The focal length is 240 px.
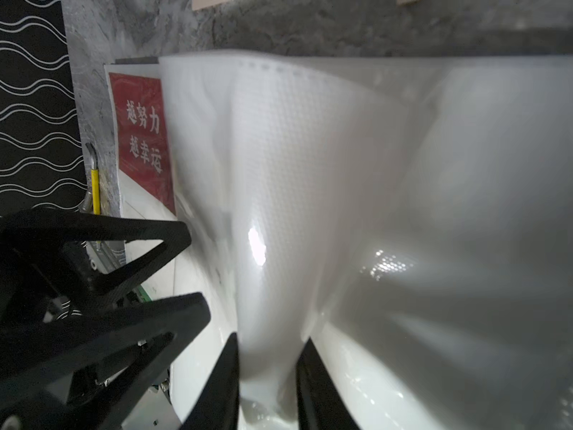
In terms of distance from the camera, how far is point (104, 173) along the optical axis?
0.332m

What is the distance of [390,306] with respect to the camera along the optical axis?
9.8cm

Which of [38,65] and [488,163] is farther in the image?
[38,65]

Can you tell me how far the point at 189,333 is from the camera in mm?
99

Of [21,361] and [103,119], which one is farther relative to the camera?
[103,119]

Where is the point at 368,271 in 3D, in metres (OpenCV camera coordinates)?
(0.033, 0.021, 0.100)

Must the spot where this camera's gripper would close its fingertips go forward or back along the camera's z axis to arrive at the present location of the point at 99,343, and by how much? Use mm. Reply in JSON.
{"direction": "back", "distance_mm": 21}

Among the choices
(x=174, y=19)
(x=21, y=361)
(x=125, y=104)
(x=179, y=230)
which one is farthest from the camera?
(x=125, y=104)

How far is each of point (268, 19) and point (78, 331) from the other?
142 mm

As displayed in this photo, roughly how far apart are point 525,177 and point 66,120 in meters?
0.596

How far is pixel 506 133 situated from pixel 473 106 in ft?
0.034

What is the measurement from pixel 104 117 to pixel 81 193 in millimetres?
269

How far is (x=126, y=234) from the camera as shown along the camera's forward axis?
124mm

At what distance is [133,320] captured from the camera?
0.082m

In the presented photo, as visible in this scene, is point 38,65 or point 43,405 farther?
point 38,65

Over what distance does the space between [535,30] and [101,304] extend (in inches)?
8.33

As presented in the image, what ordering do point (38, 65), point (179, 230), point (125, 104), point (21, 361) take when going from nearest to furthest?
point (21, 361) < point (179, 230) < point (125, 104) < point (38, 65)

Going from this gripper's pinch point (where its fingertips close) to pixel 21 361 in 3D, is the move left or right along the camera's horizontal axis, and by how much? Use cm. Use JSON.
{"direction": "left", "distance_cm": 6.8}

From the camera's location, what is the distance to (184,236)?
0.141 meters

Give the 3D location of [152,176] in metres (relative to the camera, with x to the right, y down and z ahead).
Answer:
(-0.122, -0.032, 0.209)

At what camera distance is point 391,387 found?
0.346ft

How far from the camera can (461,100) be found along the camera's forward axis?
2.77 inches

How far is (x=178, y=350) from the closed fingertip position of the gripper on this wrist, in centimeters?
3.9

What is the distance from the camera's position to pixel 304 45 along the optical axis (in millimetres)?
106

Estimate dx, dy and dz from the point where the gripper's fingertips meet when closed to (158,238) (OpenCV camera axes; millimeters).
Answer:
(-68, -36, 38)

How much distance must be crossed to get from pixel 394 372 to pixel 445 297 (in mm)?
40

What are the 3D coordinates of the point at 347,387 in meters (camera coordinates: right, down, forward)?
(0.028, 0.075, 0.116)
